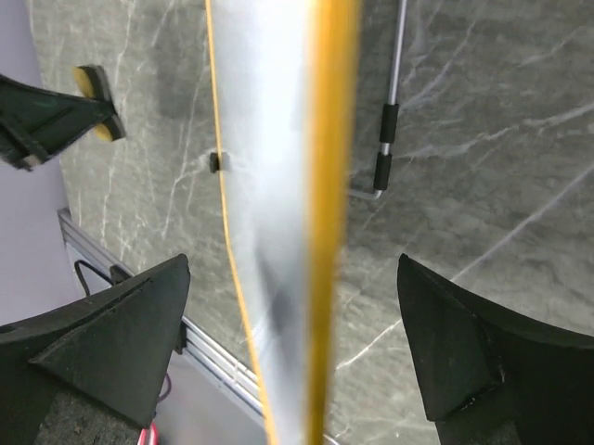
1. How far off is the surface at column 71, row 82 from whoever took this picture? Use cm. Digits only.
51.8
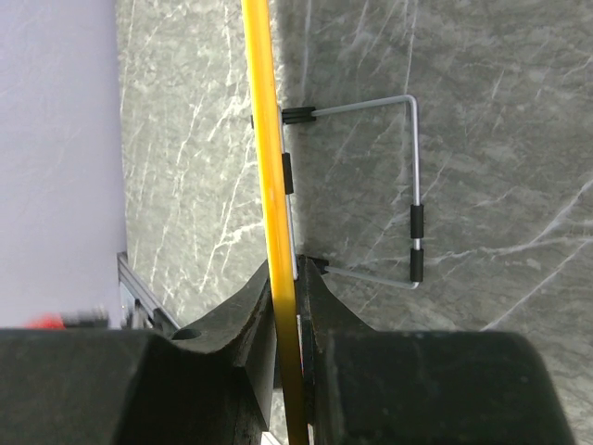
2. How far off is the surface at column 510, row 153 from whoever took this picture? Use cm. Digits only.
23.2
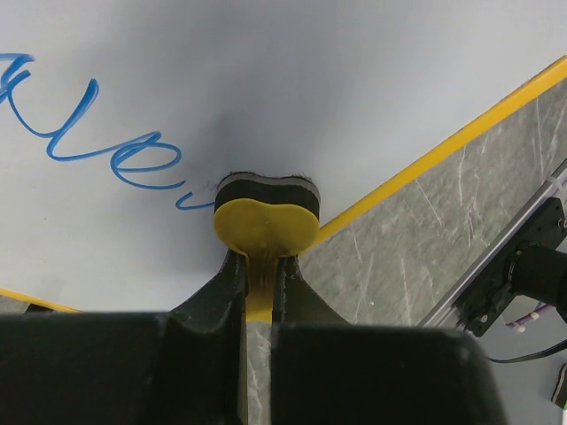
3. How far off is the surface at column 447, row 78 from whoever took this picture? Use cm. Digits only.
10.2
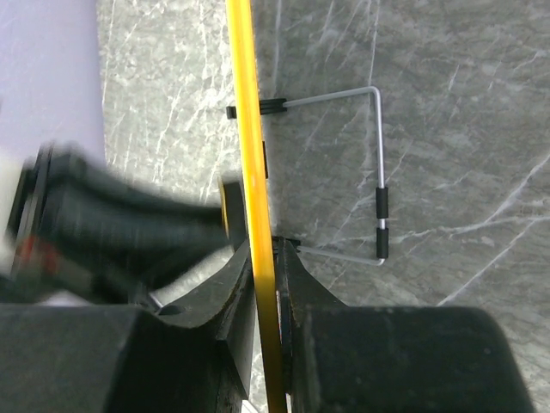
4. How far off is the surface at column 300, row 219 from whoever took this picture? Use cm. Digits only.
36.1
